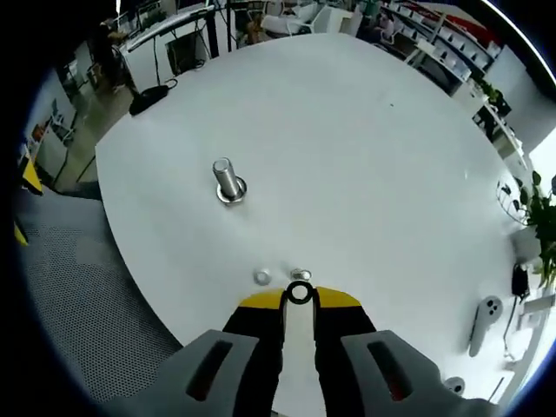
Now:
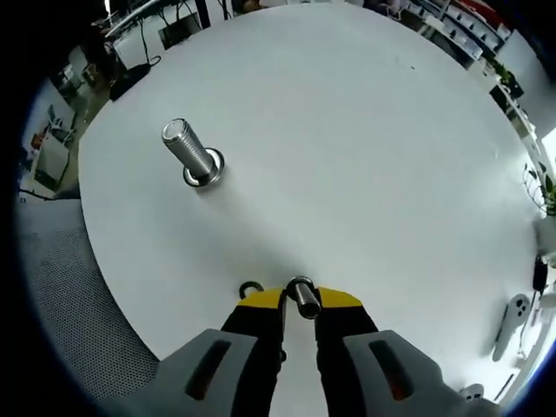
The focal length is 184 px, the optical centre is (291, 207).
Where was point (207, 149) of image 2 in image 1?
[236, 178]
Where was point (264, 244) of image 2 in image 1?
[273, 244]
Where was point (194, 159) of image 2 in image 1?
[229, 185]
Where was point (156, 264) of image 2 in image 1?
[188, 258]
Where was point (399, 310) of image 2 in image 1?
[369, 296]
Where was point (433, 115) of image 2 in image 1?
[405, 148]
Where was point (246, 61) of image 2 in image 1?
[256, 100]
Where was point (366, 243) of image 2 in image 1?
[341, 246]
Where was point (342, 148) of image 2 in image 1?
[327, 180]
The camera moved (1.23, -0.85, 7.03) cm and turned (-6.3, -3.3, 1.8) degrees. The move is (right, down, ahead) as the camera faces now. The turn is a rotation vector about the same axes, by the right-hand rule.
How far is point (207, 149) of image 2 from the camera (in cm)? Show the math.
Same point in image 1: (236, 178)
Lens distortion: too large to triangulate
Depth by eye ~ 13.7 cm
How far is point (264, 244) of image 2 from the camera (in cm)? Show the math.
Same point in image 1: (273, 244)
Lens distortion: small
With the camera's turn undone = (273, 244) rotated by (6.3, 3.3, -1.8) degrees = (285, 224)
Disparity in x = 285 - 264 = 21 px
Pixels from centre = 285 - 291 = -6 px
Depth = (focal length * move right - pixels from centre * move ahead) / disparity = (184 * 1.23 - (-6) * 7.03) / 21 = (226.32 - (-42.18)) / 21 = 268.5 / 21 = 12.8 cm
